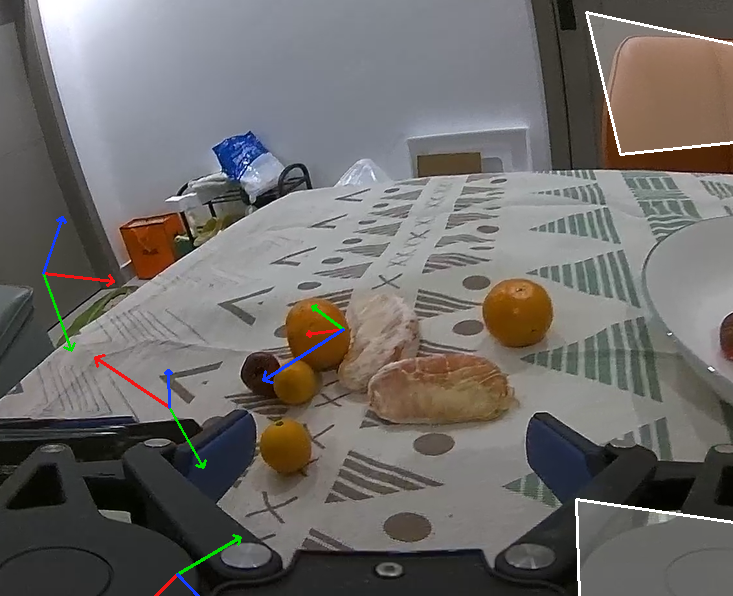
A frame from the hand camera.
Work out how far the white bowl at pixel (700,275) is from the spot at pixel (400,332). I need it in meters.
0.188
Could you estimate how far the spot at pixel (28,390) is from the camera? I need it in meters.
0.336
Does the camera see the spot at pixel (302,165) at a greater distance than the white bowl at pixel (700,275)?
yes
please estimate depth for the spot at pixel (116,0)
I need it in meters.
1.893
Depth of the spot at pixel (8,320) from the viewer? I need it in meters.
1.246
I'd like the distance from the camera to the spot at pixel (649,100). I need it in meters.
0.594
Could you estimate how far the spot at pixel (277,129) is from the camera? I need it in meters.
1.980
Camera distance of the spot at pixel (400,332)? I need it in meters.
0.270
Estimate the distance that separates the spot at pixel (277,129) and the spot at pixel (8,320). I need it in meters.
1.326
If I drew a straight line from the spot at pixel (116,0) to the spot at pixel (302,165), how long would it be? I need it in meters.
1.418
